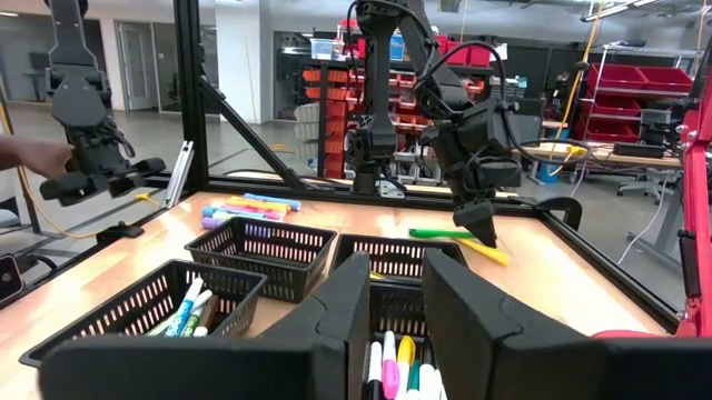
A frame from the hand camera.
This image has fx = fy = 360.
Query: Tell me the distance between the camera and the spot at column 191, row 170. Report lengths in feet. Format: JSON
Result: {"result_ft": 2.4}
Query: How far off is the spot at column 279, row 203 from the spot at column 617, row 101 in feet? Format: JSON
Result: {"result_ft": 11.0}
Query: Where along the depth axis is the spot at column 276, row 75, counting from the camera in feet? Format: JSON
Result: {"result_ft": 14.3}
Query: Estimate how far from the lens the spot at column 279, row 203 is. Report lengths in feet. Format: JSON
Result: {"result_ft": 2.2}
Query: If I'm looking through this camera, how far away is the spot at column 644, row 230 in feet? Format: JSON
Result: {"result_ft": 8.6}
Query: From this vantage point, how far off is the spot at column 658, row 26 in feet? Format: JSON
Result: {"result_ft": 12.3}
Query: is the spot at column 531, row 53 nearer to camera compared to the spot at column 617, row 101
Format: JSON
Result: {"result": false}
